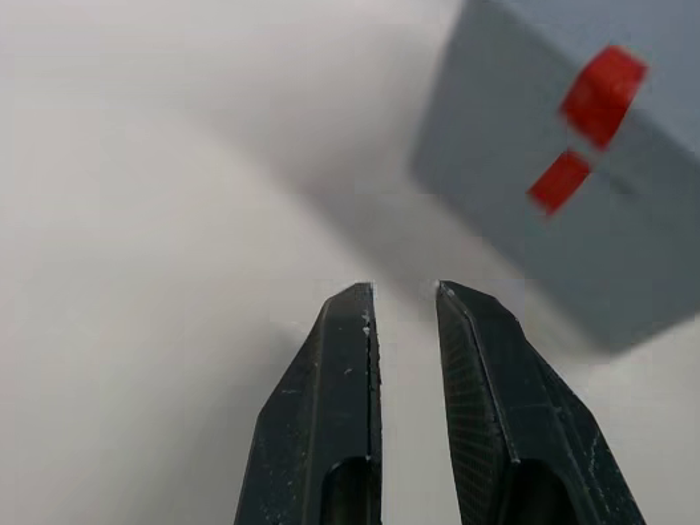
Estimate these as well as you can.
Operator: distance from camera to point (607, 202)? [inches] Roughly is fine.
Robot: 4
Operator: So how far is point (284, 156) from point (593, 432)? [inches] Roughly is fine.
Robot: 4
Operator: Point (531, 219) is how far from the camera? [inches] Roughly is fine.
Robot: 5
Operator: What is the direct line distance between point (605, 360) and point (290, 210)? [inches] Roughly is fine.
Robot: 4
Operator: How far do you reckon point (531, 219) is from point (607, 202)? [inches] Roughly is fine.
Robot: 1
